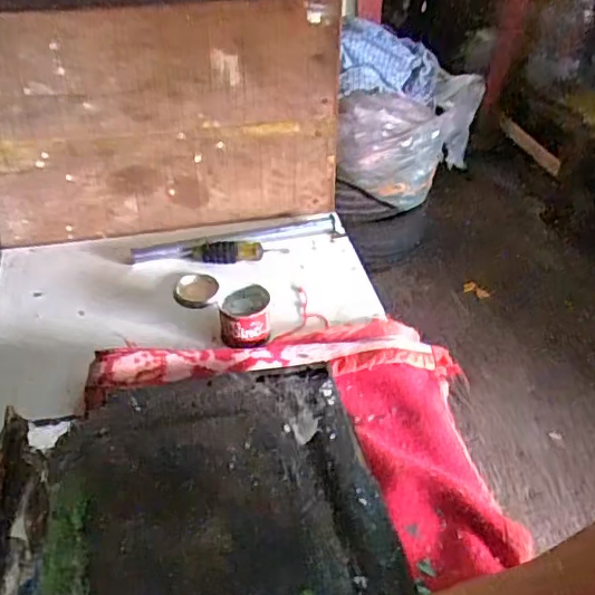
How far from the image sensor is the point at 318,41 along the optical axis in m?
0.89

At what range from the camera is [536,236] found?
1.99 m

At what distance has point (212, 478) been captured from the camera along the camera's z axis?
638mm

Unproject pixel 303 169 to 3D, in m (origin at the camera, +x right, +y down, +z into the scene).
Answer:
(0.008, -0.205, 1.048)

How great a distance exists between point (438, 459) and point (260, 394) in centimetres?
20.9

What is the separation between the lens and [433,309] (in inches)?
75.33

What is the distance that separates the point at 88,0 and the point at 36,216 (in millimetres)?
342

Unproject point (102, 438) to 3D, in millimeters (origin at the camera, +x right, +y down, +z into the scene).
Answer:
(-204, 147, 663)

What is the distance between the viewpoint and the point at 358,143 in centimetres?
164.8

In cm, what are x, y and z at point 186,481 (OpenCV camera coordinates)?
(-11.0, 18.4, 63.4)

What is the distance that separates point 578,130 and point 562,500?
1262 millimetres

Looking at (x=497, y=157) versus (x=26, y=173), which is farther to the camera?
(x=497, y=157)

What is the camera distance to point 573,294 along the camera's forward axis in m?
1.90

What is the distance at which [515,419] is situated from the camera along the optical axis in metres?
1.60

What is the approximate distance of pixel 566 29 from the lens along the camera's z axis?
215.8 centimetres

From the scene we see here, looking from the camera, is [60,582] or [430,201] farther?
[430,201]

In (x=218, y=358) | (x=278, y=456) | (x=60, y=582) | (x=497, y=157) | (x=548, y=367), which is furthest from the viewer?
(x=497, y=157)

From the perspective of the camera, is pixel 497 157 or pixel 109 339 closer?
pixel 109 339

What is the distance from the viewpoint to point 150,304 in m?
0.93

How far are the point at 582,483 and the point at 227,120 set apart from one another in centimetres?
108.3

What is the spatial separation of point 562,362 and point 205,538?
53.64 inches

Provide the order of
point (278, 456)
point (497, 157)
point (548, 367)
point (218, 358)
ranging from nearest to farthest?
point (278, 456), point (218, 358), point (548, 367), point (497, 157)

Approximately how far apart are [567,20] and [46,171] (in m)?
1.87
